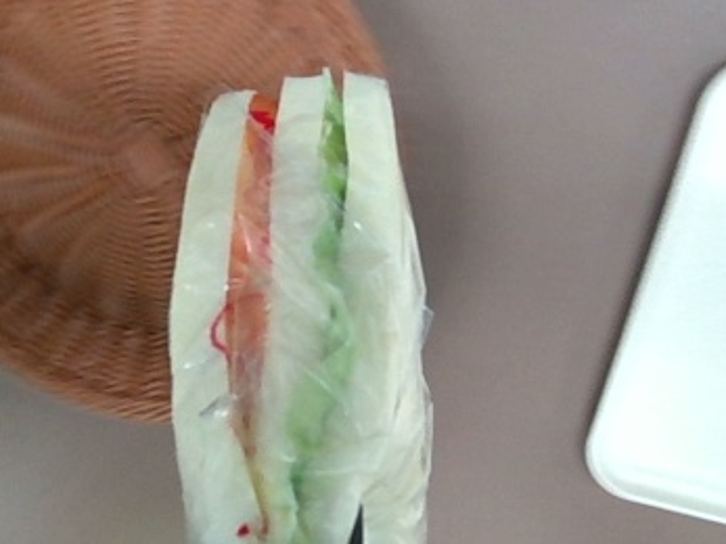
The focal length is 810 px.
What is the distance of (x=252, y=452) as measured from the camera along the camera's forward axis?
0.430 feet

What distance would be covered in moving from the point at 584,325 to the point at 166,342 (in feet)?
0.81

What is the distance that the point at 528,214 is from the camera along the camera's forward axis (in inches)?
17.66

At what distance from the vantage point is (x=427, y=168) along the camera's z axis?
450 millimetres

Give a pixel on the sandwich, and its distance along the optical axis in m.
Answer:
[302,369], 0.135 m

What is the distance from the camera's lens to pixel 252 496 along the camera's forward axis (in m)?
0.13

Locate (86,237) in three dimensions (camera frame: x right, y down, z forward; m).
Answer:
(-0.164, -0.020, 0.484)

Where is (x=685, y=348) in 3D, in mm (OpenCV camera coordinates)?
(181, 43, 453)

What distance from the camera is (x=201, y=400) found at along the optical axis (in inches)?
5.33

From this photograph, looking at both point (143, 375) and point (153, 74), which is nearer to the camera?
point (153, 74)

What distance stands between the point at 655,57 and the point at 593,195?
7.8cm

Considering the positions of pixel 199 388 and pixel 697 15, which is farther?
pixel 697 15

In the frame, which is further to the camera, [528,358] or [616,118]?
[528,358]

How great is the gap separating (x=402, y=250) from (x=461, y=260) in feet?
1.06

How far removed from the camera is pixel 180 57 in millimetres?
439

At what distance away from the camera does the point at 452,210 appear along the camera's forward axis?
45.5 centimetres

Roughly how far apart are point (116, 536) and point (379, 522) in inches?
19.68

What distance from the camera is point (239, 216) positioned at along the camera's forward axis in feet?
0.48
